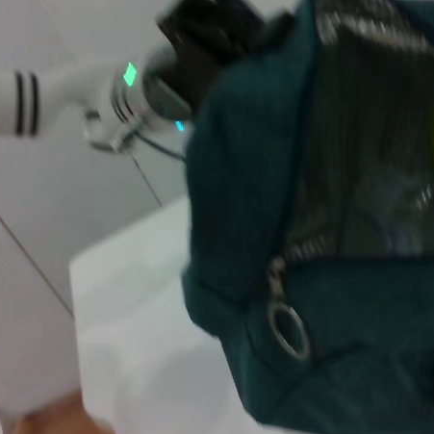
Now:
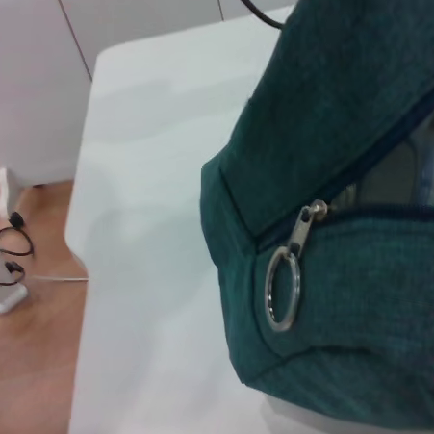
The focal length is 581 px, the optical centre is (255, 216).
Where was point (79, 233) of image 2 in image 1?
[98, 402]
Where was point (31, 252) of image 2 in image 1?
out of view
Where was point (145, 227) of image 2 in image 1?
[153, 377]
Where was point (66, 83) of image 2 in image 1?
[37, 304]
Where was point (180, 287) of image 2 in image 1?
[197, 412]
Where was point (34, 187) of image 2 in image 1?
[25, 418]
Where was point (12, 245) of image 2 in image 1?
out of view
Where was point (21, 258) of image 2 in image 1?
out of view
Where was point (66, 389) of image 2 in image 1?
out of view
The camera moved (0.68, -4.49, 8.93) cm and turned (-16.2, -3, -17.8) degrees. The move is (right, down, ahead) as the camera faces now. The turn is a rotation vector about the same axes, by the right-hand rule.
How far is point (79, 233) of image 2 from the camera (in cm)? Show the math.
In image 1: (98, 402)
Lens distortion: small
Corrected for the turn = (98, 402) rotated by (16.2, 3, 17.8) degrees = (113, 184)
Disparity in y = 184 - 233 = -49 px
Pixels from centre = 184 - 216 = -32 px
Depth = (focal length · move down - pixels from centre · move ahead) / disparity = (581 · (-4.49) - (-32) · 8.93) / (-49) = (-2608.69 - (-285.76)) / (-49) = -2322.93 / (-49) = 47.4 cm
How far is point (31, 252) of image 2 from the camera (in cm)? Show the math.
In image 1: out of view, so can't triangulate
Depth ≈ 165.2 cm
